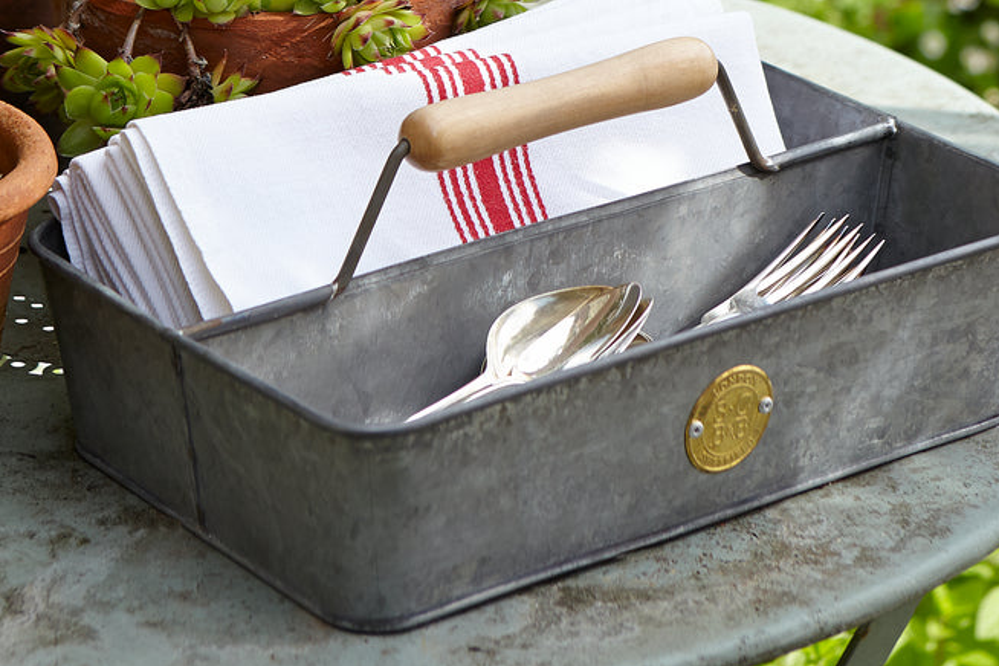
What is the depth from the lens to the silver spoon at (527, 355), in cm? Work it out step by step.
Edge pixels: (419, 411), (641, 335)
True size across the line of sight ≈ 8.2 cm
Size in the image = √((641 − 419)² + (411 − 335)²) = 235 px
Focal length ≈ 5460 px
Depth = focal length × true size ÷ size in the image = 5460 × 8.2 ÷ 235 = 190.5 cm
